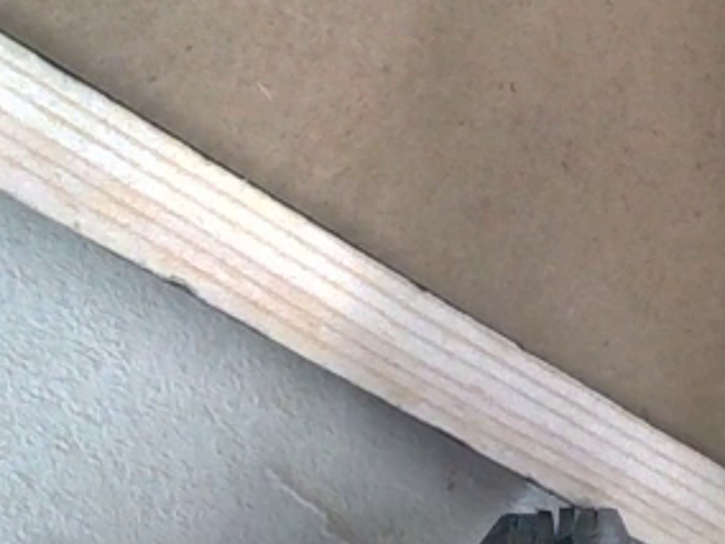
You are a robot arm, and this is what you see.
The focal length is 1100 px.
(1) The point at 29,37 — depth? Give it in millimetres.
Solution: 138 millimetres
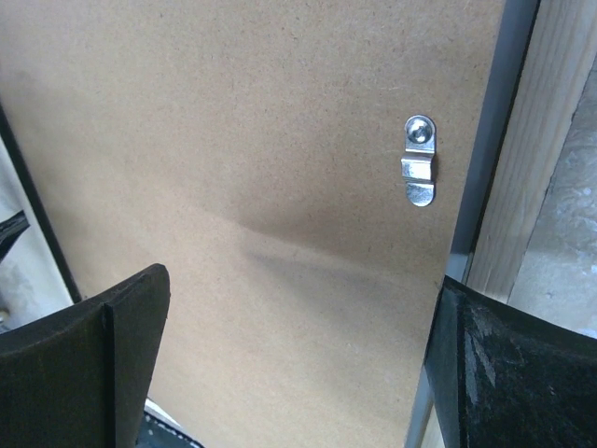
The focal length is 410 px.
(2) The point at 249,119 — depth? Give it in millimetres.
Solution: 162 millimetres
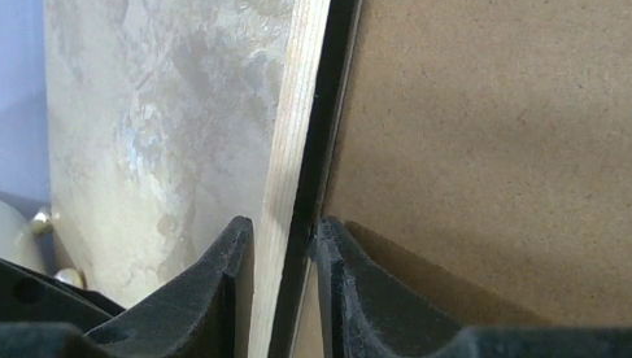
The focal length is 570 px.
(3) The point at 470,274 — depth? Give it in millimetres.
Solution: 119 millimetres
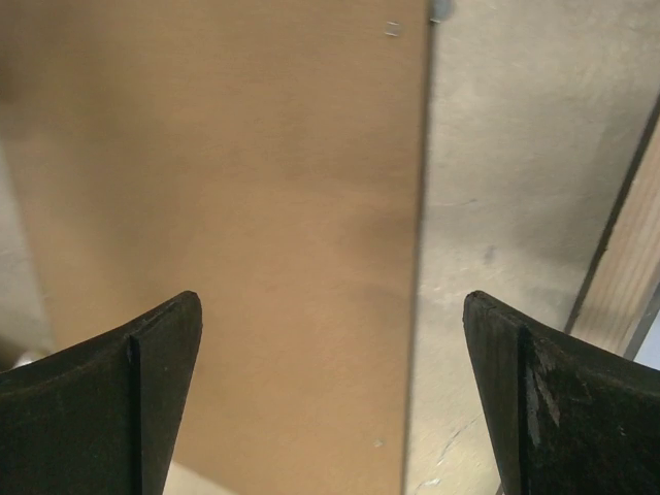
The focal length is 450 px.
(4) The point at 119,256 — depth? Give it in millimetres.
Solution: 288 millimetres
